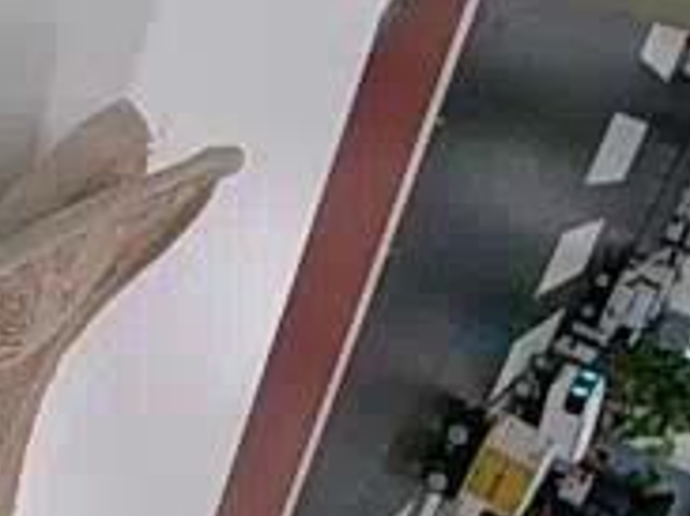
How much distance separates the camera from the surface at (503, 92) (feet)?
12.5
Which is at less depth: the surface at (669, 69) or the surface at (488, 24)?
surface at (488, 24)
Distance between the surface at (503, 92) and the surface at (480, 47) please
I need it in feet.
1.7
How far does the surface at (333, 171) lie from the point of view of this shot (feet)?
9.0
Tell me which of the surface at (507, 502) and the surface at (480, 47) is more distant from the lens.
surface at (507, 502)
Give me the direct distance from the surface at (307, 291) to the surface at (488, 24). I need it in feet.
4.1
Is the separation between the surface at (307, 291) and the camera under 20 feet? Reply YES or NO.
YES
